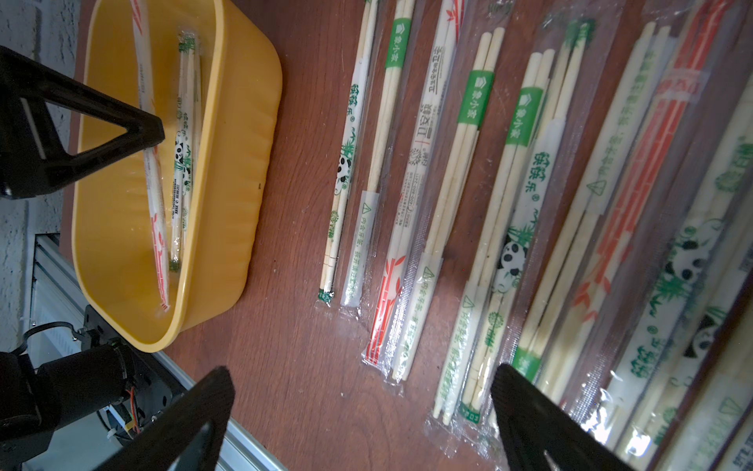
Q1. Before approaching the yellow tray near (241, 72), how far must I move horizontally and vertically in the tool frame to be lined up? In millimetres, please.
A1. 79 mm to the left and 98 mm up

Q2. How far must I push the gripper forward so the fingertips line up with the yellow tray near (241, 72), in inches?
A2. 4.9 in

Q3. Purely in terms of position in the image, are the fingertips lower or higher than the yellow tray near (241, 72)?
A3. lower

